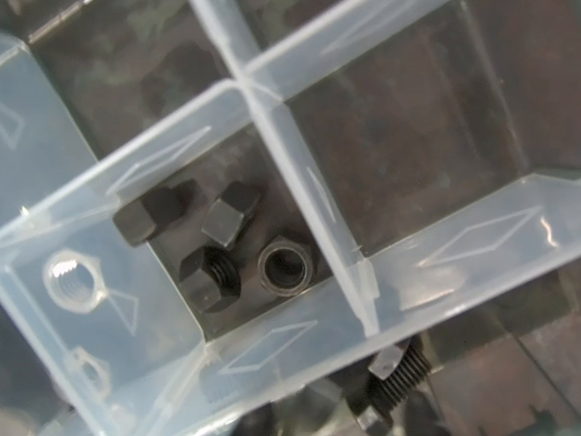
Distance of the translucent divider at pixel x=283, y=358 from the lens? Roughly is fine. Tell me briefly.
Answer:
The translucent divider at pixel x=283, y=358 sits about 94mm away.
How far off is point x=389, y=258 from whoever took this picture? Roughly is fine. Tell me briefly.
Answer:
The camera is 116mm from point x=389, y=258.
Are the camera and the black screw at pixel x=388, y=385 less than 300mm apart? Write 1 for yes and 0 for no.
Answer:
1
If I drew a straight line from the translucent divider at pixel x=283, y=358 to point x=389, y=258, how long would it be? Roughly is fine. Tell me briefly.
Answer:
That's roughly 49mm.
